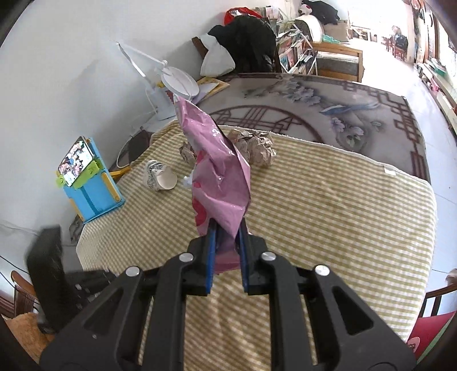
The cloth @ <328, 199> doesn't move. Which way, right or left, does the pink bag @ <220, 176> need to travel in the image to reach it? right
For grasp planning: is the width of the cup less than 5 inches? Return a boolean. true
Which is it in the photo: is the blue phone stand @ <91, 185> to the left or to the right of the cup? left
If the blue phone stand @ <91, 185> stays put, does the cloth @ <328, 199> need a nudge closer to the camera or farther from the camera to meet it? farther
does moving the pink bag @ <220, 176> to the blue phone stand @ <91, 185> mean bringing it closer to the camera or farther from the camera? farther
camera-relative depth of the pink bag @ <220, 176> versus the cup: closer or farther? closer
